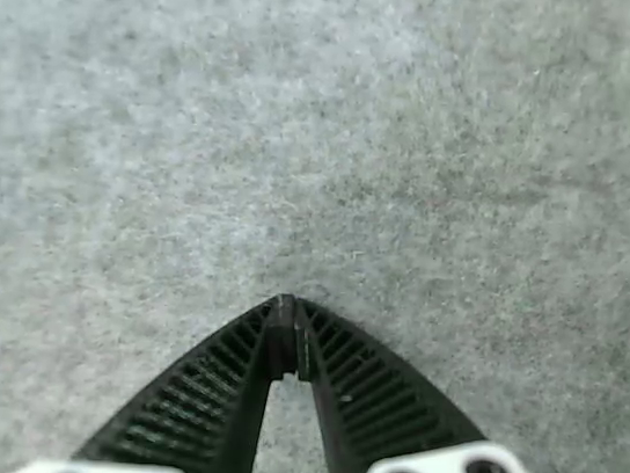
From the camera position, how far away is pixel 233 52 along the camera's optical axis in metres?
0.122

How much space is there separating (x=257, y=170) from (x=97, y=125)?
0.039m

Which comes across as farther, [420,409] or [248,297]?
[248,297]

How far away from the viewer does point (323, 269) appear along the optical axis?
12.7 cm

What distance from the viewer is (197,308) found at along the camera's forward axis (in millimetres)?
129

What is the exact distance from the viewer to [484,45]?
12.1cm

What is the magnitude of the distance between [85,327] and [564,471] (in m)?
0.125

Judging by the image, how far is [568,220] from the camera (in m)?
0.126

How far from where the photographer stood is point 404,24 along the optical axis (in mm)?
121

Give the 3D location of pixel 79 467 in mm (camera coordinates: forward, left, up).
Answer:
(75, 33, -32)

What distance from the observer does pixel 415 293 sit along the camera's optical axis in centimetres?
12.8

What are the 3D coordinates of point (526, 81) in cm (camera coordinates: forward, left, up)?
(12.2, -4.9, 3.6)

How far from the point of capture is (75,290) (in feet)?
0.424

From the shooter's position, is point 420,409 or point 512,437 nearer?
point 420,409

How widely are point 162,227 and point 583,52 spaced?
10.7cm

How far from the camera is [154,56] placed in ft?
0.402

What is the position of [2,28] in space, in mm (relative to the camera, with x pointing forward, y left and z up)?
(122, 73, 48)

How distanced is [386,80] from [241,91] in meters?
0.034

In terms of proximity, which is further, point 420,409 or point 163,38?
point 163,38
